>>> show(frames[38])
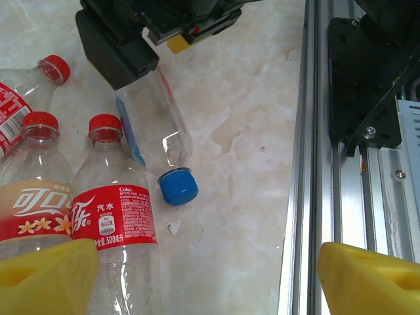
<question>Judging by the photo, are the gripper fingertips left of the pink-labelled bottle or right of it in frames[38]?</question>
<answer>right</answer>
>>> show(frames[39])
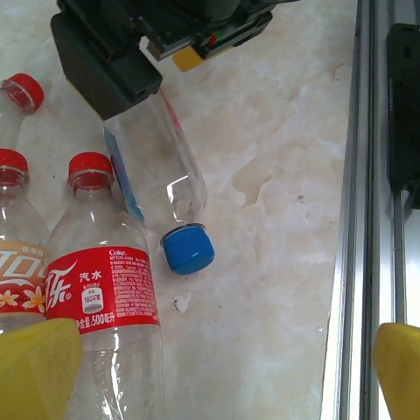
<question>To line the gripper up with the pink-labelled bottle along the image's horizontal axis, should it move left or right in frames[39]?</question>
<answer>left</answer>
